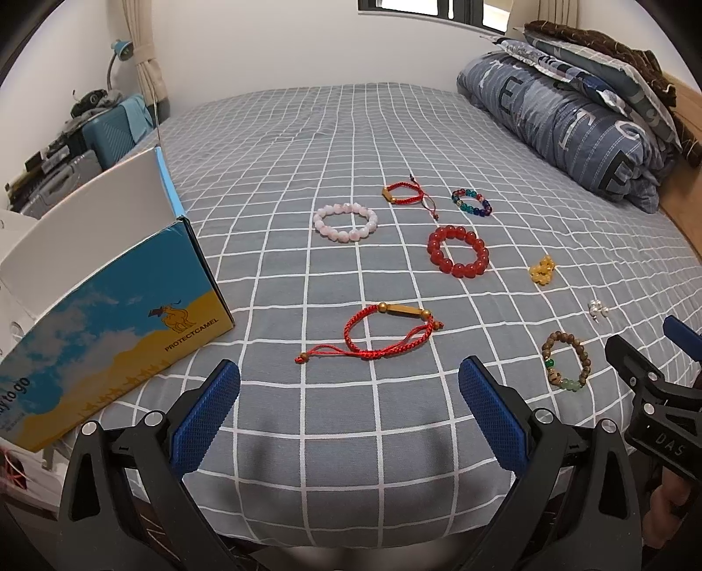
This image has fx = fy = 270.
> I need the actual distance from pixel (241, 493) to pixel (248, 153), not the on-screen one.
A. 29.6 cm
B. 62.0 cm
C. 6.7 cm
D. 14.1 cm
B
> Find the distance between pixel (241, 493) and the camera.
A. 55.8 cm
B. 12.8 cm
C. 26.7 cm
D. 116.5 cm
B
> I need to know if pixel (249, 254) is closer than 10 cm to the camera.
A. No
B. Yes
A
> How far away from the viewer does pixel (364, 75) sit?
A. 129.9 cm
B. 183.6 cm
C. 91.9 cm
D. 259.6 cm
C
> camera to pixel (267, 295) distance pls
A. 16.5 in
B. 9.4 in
B
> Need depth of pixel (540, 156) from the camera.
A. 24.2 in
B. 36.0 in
A
